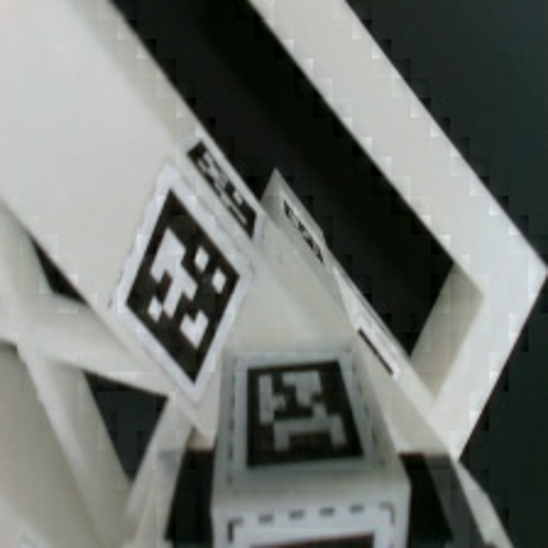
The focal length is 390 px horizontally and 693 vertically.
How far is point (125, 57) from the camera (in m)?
0.095
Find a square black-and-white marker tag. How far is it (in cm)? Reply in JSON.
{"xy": [184, 285], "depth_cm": 9.5}
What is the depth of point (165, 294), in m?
0.095
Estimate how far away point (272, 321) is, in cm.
9.7
